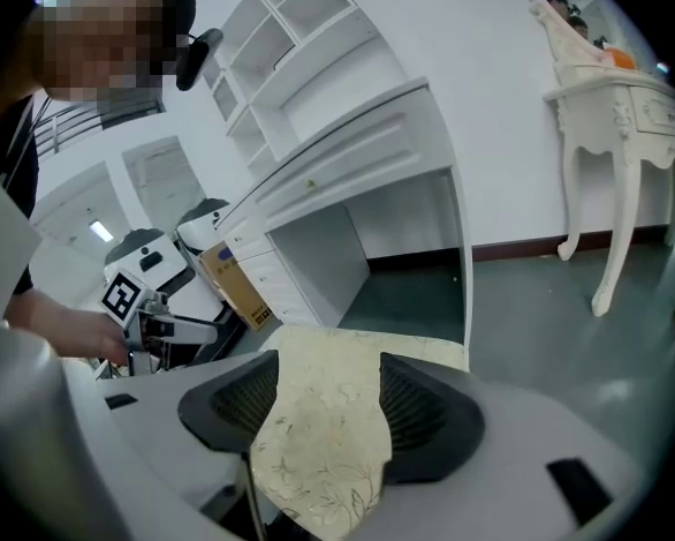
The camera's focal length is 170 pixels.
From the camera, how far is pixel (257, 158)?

88.0cm

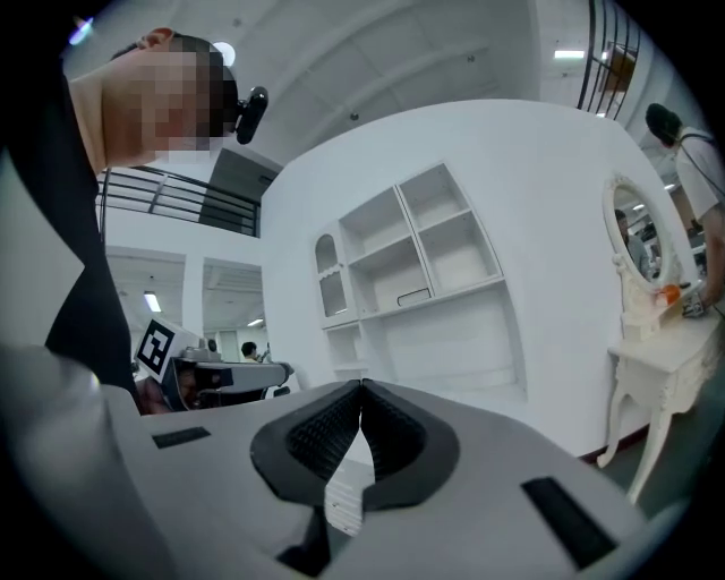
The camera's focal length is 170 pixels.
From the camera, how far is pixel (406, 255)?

98.7cm

